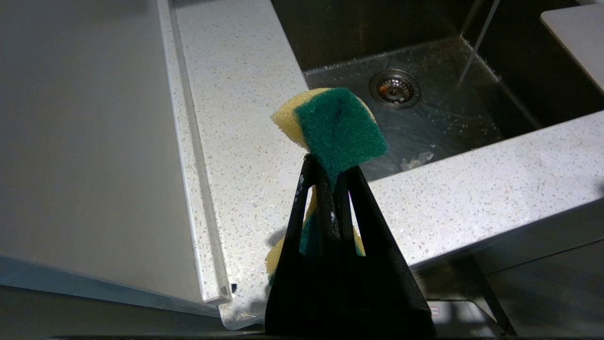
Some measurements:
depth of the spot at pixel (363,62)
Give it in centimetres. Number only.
70.9
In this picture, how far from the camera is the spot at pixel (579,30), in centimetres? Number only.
44.4
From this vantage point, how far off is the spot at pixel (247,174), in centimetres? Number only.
33.6
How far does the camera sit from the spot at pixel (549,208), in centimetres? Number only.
32.6
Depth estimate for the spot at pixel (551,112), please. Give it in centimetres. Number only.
58.9
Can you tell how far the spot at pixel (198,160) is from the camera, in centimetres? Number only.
31.8
